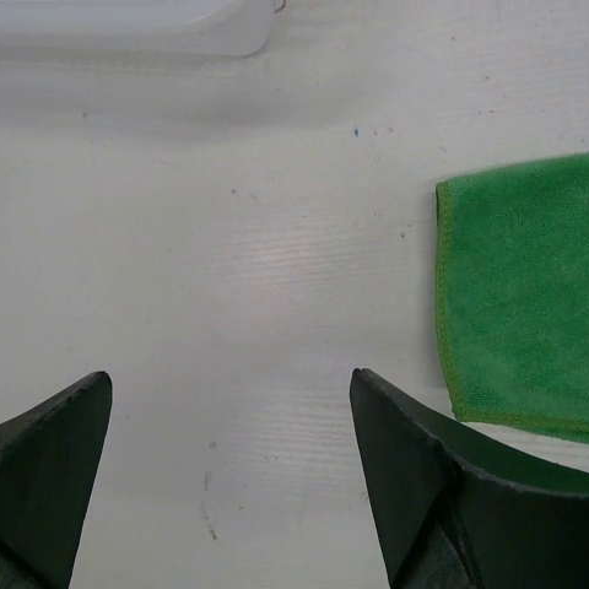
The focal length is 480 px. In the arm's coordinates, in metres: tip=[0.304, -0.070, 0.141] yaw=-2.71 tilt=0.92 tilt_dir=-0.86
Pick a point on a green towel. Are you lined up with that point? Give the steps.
Green towel: at (540, 260)
Where the gripper would land if lowered straight down: (319, 348)
Error right in the picture ≈ 0.109 m
Error up in the picture ≈ 0.046 m
Picture right, in the arm's axes = (cos(yaw), sin(yaw)) = (cos(-2.71), sin(-2.71)) = (-0.908, -0.418)
Picture up, in the arm's axes = (-sin(yaw), cos(yaw)) = (0.418, -0.908)
Move = error right · picture right + error up · picture up = 0.109 · (-0.908, -0.418) + 0.046 · (0.418, -0.908) = (-0.080, -0.087) m
Goal = tip + move = (0.304, -0.070) + (-0.080, -0.087) = (0.224, -0.157) m
Distance to move = √((-0.080)² + (-0.087)²) = 0.118 m
Lined up (within 0.02 m)? 0.118 ≥ 0.02, so no
